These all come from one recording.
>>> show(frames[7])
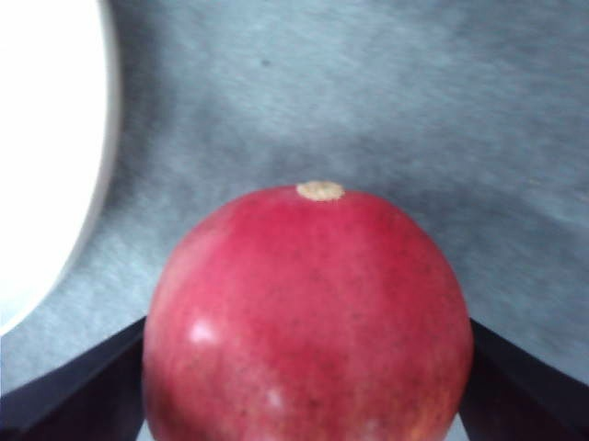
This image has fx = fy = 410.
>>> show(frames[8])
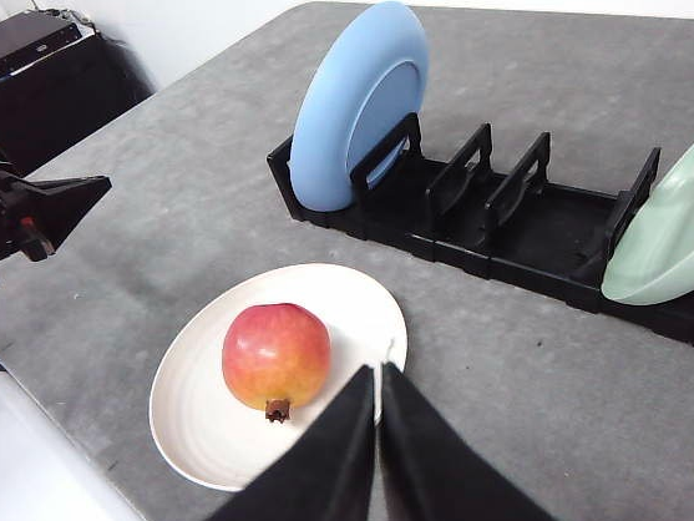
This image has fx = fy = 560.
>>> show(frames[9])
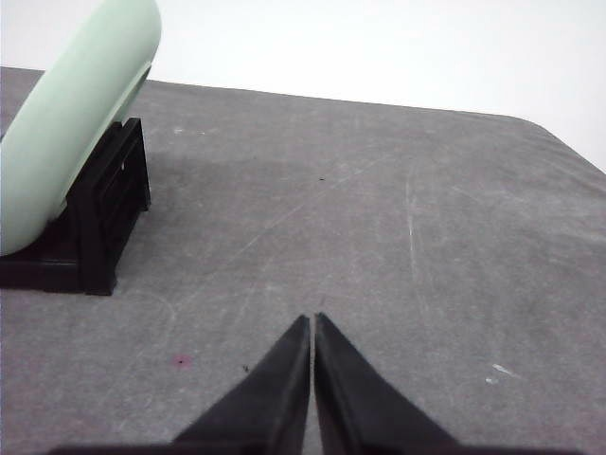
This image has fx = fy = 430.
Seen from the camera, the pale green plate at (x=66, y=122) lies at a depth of 20.1 centimeters.
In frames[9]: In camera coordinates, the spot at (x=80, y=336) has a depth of 25.3 centimeters.
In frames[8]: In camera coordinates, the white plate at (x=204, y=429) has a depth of 42.3 centimeters.
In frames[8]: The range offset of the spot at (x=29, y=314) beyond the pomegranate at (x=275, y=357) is 21.5 centimeters.
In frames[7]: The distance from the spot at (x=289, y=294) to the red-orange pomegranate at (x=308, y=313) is 0.5 centimeters.
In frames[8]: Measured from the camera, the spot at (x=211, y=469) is 39.2 centimeters away.
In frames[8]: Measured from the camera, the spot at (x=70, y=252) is 66.0 centimeters away.
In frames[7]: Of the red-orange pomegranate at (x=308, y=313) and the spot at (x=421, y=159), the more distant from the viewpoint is the spot at (x=421, y=159).
